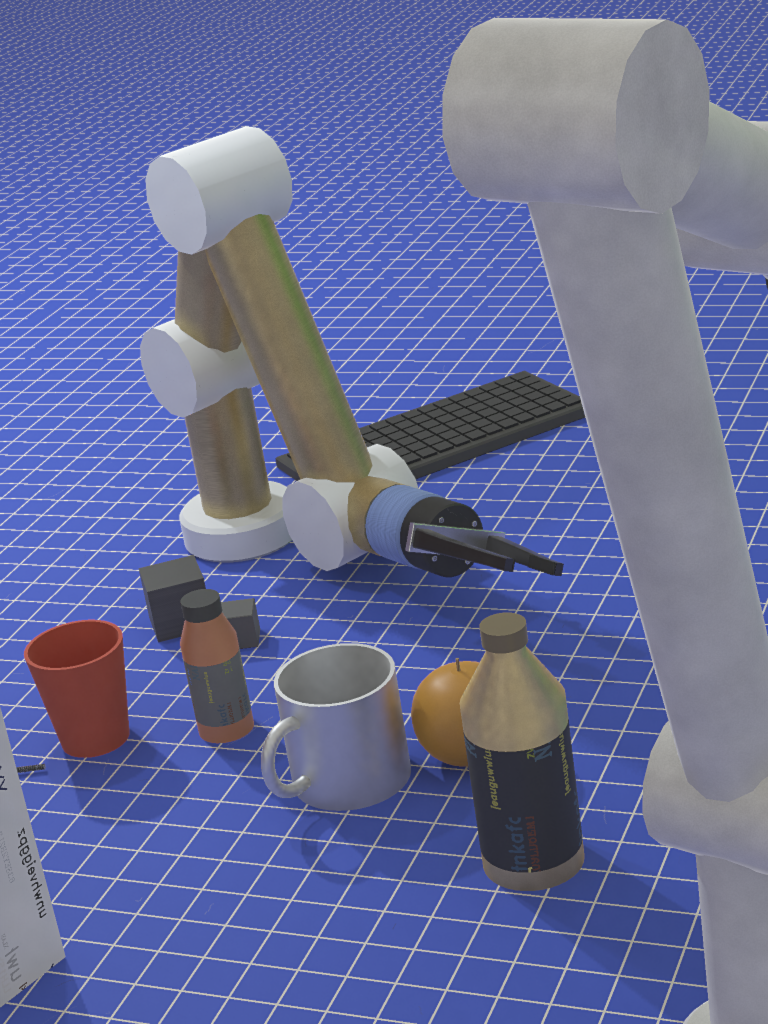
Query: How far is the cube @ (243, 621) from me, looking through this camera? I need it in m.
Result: Its depth is about 1.65m.
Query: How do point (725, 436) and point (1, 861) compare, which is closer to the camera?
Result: Pretty sure it's point (1, 861).
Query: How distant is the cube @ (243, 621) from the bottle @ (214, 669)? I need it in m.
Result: It comes to 0.15m.
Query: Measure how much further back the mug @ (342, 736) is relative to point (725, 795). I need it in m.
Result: 0.40m farther.
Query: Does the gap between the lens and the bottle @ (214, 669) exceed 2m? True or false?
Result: False.
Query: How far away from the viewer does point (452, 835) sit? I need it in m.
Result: It's 1.37m away.
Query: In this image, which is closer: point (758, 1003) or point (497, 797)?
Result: That's point (758, 1003).
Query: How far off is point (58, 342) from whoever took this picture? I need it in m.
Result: The depth is 2.43m.
